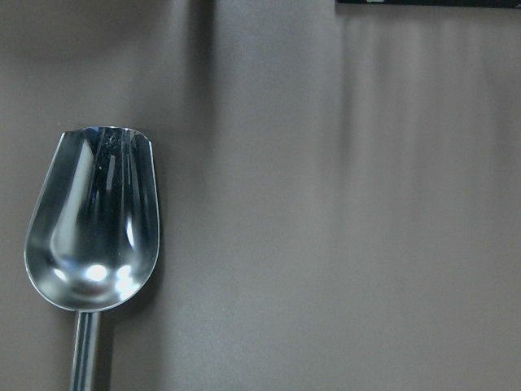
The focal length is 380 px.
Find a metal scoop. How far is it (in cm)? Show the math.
Location: (93, 220)
Edges: (27, 233), (150, 277)
Size in the image = √((150 - 27)² + (277 - 233)²) = 131 px
True size ≈ 9.3 cm
Depth = focal length · true size / size in the image = 380 · 9.3 / 131 = 27.0 cm
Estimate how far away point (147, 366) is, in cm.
32.0
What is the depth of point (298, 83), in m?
0.332
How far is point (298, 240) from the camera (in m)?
0.333
